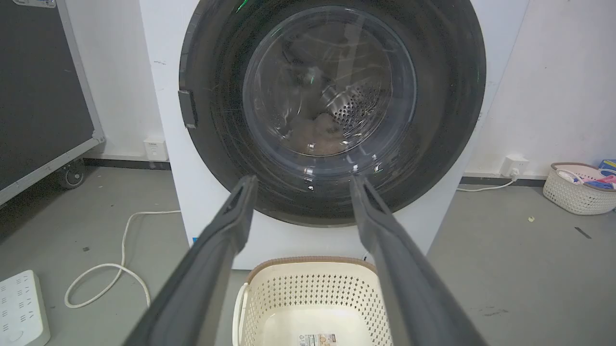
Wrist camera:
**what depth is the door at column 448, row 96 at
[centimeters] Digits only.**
38.0

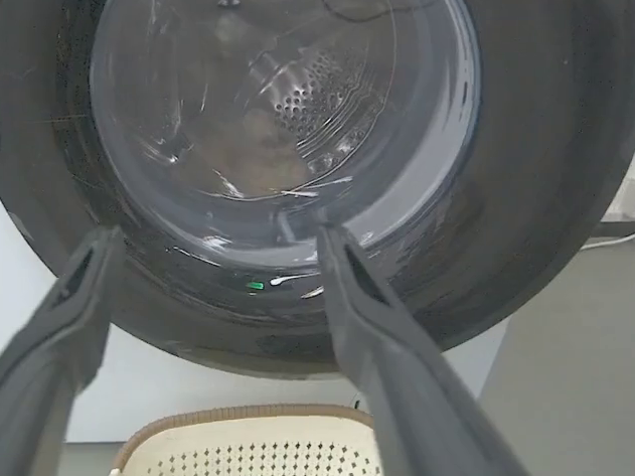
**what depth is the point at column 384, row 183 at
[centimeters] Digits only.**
49.4

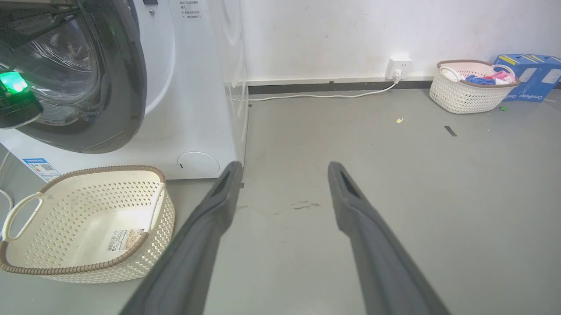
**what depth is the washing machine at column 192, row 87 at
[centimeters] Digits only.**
43.5

